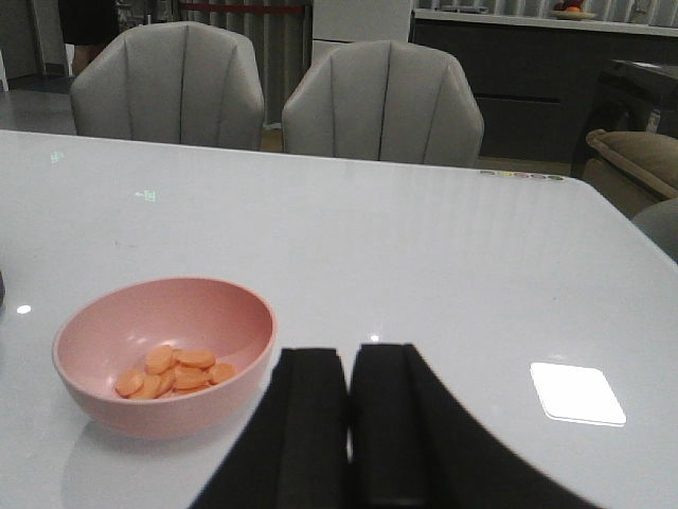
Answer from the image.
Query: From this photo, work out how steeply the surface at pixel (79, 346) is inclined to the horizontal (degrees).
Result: roughly 70°
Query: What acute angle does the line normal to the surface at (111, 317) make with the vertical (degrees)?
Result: roughly 68°
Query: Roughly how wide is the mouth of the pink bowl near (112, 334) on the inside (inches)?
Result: roughly 5.3 inches
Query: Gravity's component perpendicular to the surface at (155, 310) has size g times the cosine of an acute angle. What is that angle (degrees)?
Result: roughly 65°
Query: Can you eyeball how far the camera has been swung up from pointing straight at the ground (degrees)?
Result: roughly 64°
